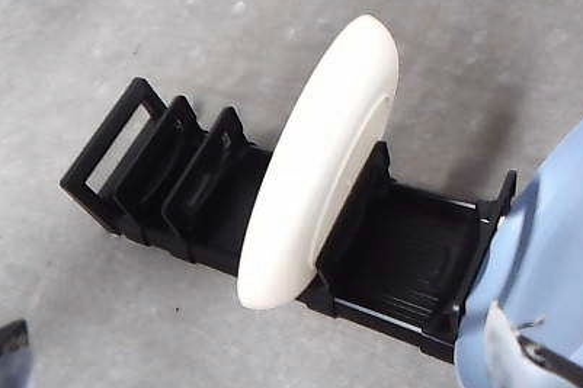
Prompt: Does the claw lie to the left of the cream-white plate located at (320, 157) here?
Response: yes

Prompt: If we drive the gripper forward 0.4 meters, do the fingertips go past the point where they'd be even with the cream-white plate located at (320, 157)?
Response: yes

